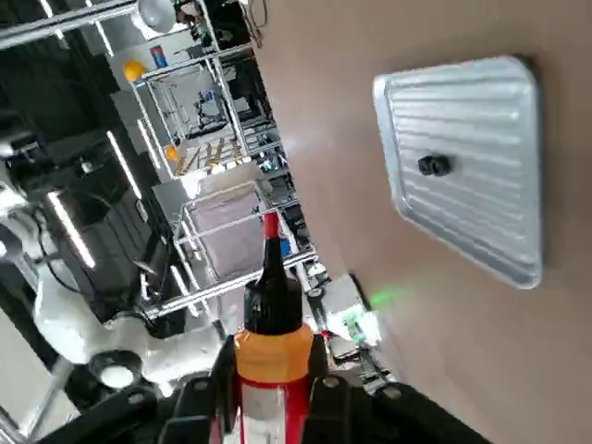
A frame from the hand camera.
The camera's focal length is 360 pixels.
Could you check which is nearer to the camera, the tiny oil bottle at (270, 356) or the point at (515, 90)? That would be the tiny oil bottle at (270, 356).
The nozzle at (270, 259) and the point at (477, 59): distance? It's about 25.7 cm.
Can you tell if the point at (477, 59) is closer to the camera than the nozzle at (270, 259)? nope
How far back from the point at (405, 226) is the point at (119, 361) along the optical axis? It's 34.9 cm deeper.
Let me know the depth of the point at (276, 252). Estimated at 13.1 cm.
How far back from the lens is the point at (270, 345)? About 12.7 cm from the camera.
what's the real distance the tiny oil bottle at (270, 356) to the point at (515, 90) Best guess: 25.9 cm.
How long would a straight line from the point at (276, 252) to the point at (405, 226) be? Approximately 45.8 cm.
